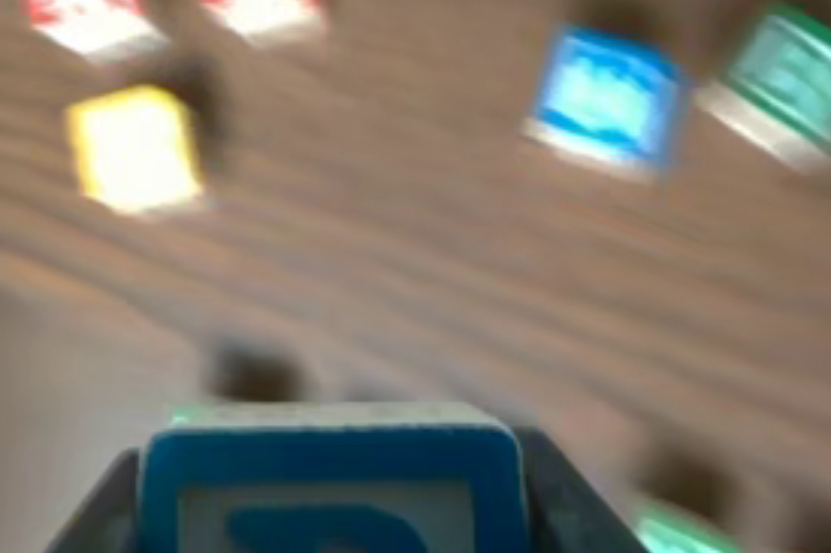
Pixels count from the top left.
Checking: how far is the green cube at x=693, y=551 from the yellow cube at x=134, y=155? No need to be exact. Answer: About 19 cm.
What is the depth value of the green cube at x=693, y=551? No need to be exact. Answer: Maybe 26 cm.
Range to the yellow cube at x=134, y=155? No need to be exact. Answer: 30 cm from the camera.
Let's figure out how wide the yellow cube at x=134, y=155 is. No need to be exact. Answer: It measures about 4 cm.
